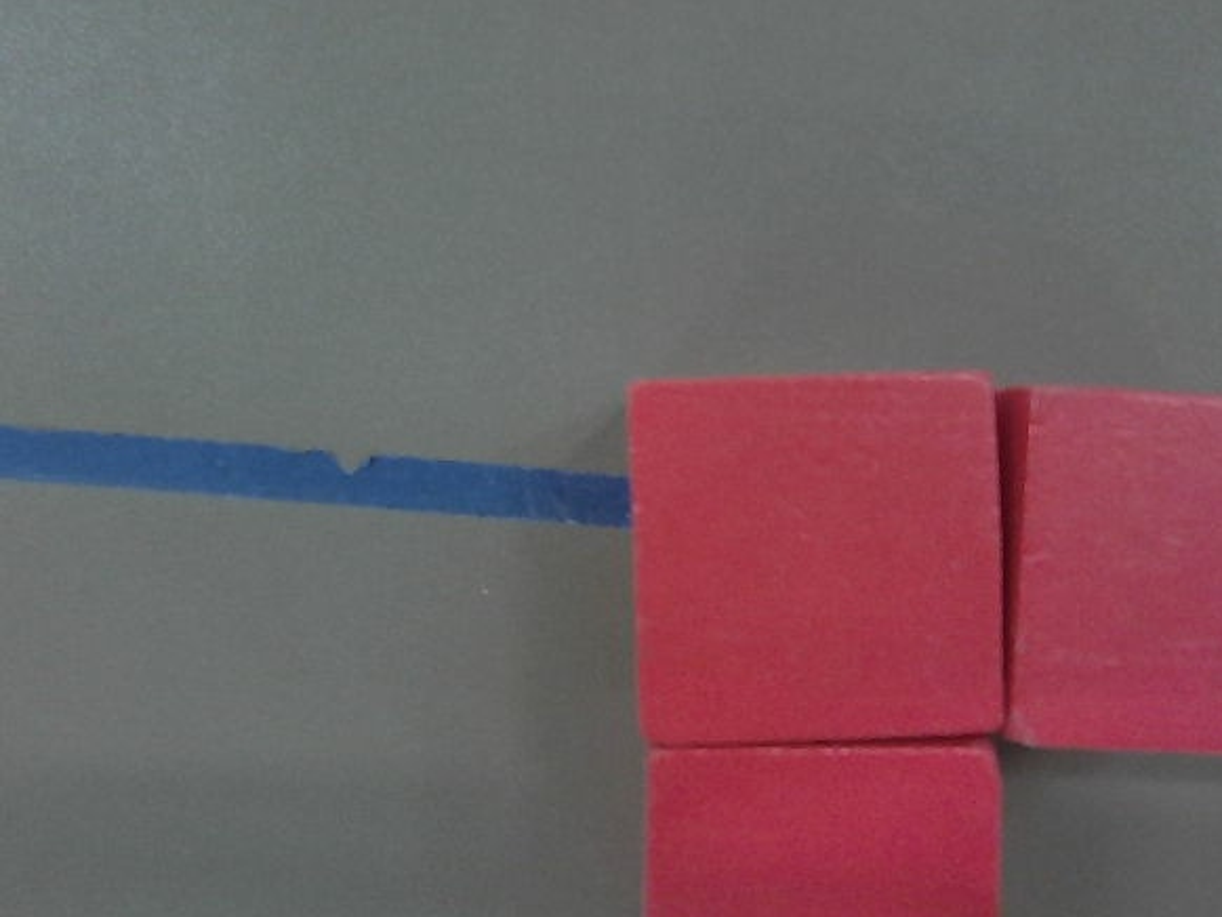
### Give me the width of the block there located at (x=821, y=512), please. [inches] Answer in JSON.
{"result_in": 2.0}

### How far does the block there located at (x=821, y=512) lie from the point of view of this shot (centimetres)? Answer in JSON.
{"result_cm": 13.5}

